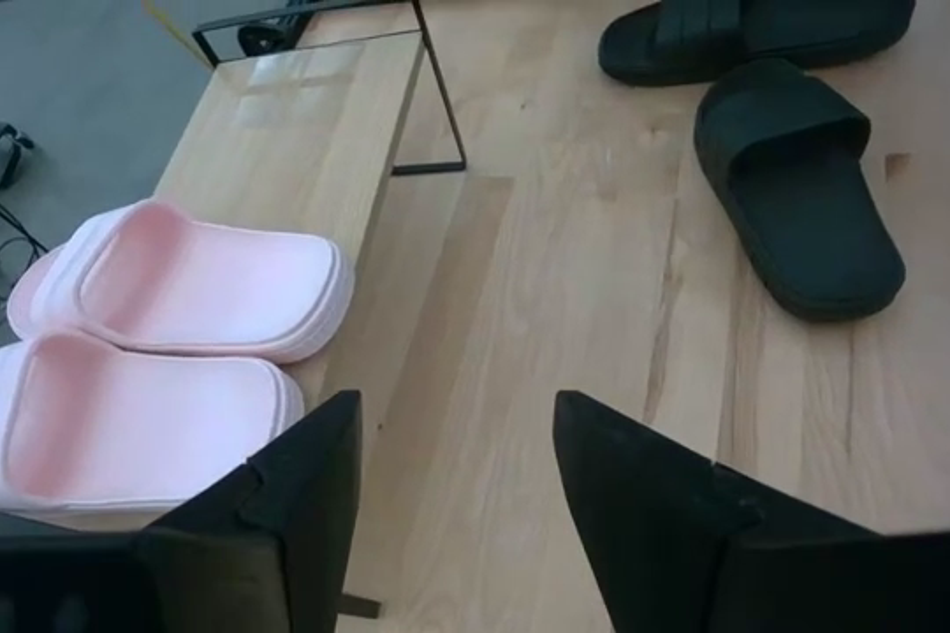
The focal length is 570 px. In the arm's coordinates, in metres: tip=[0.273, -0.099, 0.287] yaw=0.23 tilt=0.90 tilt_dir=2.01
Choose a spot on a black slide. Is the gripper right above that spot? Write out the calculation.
Black slide: pixel (781, 134)
Spot straight below the gripper: (553, 578)
Gap right in the image ≈ 0.199 m
Gap up in the image ≈ 0.278 m
Image right, in the arm's axes = (cos(yaw), sin(yaw)) = (cos(0.23), sin(0.23)) = (0.974, 0.228)
Image up, in the arm's axes = (-sin(yaw), cos(yaw)) = (-0.228, 0.974)
Move = gap right × image right + gap up × image up = 0.199 × (0.974, 0.228) + 0.278 × (-0.228, 0.974) = (0.130, 0.316) m
New position = tip + move = (0.273, -0.099) + (0.130, 0.316) = (0.403, 0.217) m
Distance to move = √(0.130² + 0.316²) = 0.342 m
Lined up (within 0.02 m)? 0.342 ≥ 0.02, so no
